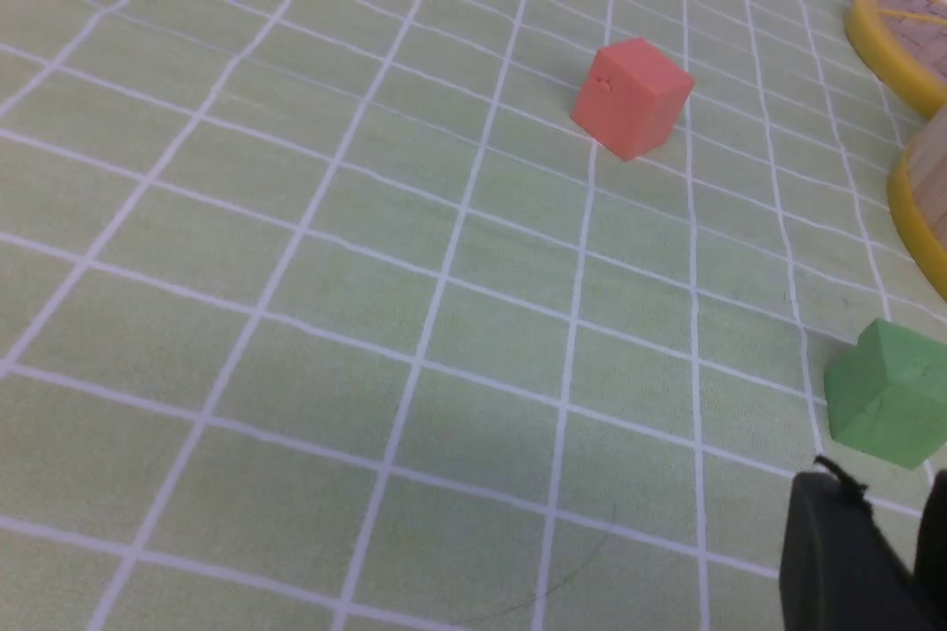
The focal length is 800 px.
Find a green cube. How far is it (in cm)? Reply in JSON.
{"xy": [900, 403], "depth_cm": 28.0}
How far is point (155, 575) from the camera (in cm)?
17.9
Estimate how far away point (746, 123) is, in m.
0.44
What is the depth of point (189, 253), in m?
0.24
